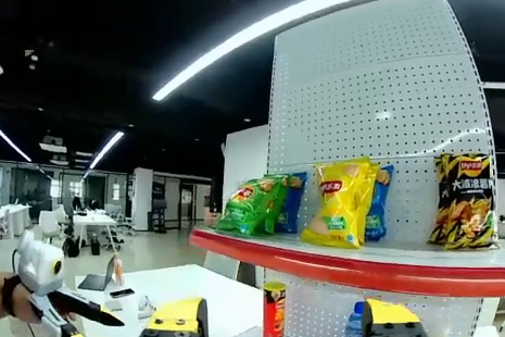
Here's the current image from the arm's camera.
**Direction check: does moving the yellow crisp bag at 333,228 to the green crisp bag at 244,215 mean going left or right in the image?
Options: right | left**
left

**Robot gripper fingers open to 2 inches: is the green crisp bag at 244,215 narrow enough to fit between them?
Options: No | Yes**
No

